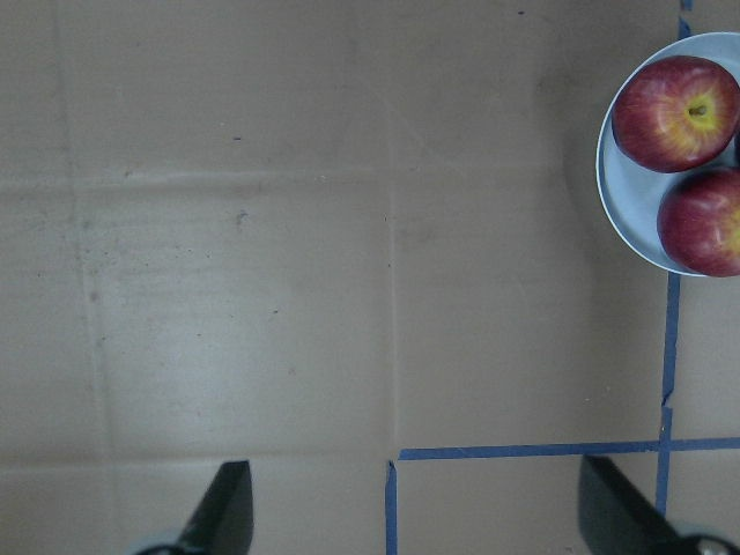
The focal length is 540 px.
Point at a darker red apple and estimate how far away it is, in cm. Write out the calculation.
Location: (676, 110)
Edge pixels: (676, 56), (676, 171)
Size in pixels = 171 - 56 = 115 px
Physical size ≈ 7.6 cm
Depth = focal length * physical size / size in pixels = 540 * 7.6 / 115 = 35.7 cm
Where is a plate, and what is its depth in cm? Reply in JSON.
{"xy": [633, 190], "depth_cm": 41.9}
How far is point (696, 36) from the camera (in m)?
0.392
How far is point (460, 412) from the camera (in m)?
0.451
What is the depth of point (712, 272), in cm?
38.2
